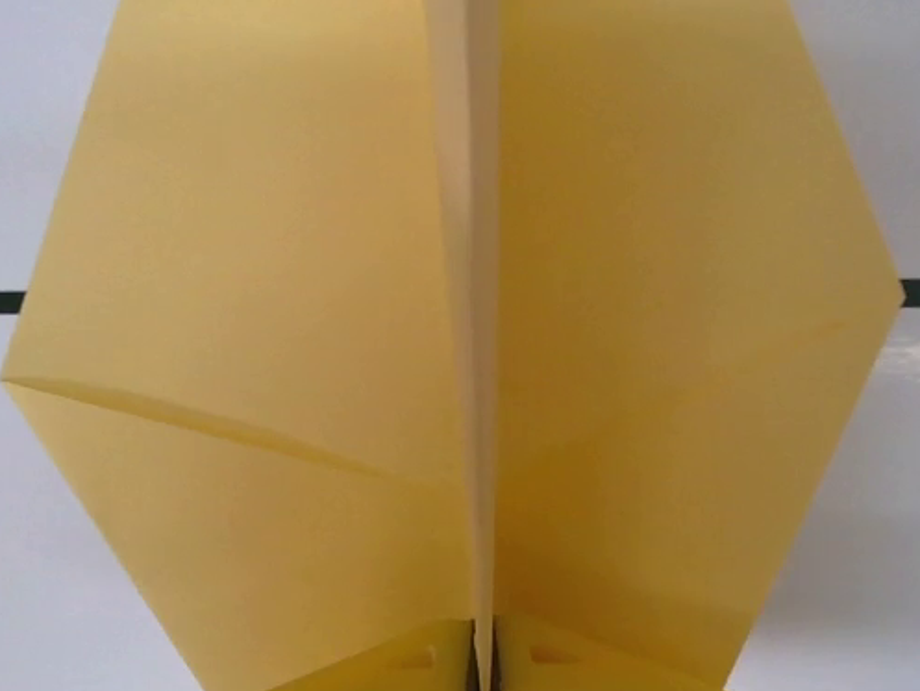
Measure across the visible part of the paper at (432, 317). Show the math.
Real span ≈ 13.3 cm
Opposite edges: (21, 317), (891, 317)
Span in pixels = 891 - 21 = 870 px
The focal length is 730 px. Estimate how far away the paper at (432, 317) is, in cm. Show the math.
Distance from the camera = focal length · real span / span in pixels = 730 · 13.3 / 870 = 11.2 cm
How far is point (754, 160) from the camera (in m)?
0.099
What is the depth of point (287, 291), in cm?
11.2
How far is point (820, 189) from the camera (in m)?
0.099
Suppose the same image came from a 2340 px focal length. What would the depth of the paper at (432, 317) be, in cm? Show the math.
Distance from the camera = focal length · real span / span in pixels = 2340 · 13.3 / 870 = 35.8 cm
